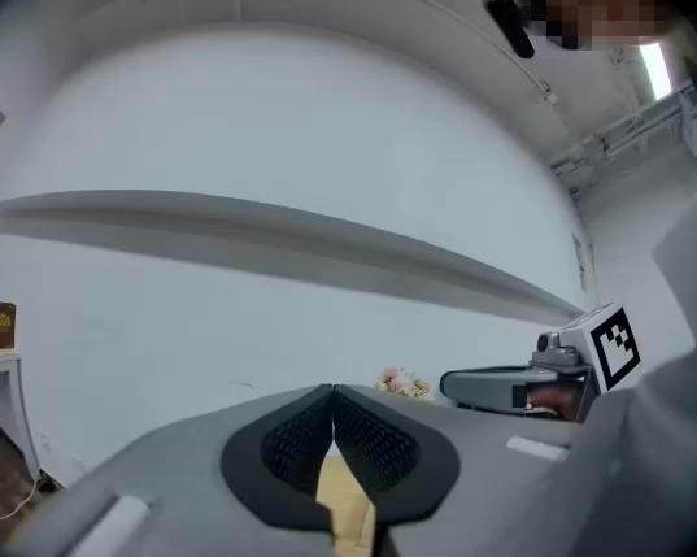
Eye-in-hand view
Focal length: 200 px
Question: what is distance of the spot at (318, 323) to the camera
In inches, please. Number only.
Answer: 24.7

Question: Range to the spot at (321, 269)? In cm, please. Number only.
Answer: 67.1

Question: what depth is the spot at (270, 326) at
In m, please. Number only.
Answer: 0.577

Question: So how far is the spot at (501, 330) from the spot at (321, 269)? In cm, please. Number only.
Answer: 103.8

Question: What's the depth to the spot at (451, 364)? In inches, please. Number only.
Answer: 30.4

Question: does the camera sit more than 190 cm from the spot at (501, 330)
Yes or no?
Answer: No.

